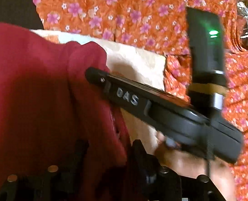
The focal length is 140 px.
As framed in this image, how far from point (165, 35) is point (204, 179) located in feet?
1.32

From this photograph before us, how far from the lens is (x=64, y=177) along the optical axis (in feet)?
0.21

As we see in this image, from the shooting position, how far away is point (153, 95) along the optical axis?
0.08 m

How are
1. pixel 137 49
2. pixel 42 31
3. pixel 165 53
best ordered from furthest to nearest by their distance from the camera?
pixel 165 53, pixel 137 49, pixel 42 31

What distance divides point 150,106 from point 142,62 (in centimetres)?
31.6

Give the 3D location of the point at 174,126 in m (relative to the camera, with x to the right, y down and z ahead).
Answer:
(0.029, 0.014, 0.075)

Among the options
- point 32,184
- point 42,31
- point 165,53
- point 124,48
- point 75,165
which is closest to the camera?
point 32,184

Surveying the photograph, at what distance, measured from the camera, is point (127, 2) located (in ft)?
0.82

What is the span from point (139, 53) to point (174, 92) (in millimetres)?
148

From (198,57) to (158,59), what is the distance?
38.2 cm

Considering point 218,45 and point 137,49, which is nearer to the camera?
point 218,45

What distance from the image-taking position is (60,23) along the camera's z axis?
25.5 cm

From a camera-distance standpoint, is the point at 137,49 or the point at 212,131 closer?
the point at 212,131

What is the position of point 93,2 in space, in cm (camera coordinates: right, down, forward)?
(-5.5, -20.5, 23.3)

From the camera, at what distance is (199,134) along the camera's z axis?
7.0cm

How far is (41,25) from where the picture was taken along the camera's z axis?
234 mm

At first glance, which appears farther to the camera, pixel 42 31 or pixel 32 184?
pixel 42 31

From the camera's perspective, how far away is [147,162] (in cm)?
8.5

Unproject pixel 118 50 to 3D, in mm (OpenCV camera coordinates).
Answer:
(-12, -122, 328)

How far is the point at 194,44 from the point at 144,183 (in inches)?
3.73

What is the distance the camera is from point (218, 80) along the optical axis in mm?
76

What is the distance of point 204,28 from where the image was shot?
0.08 metres
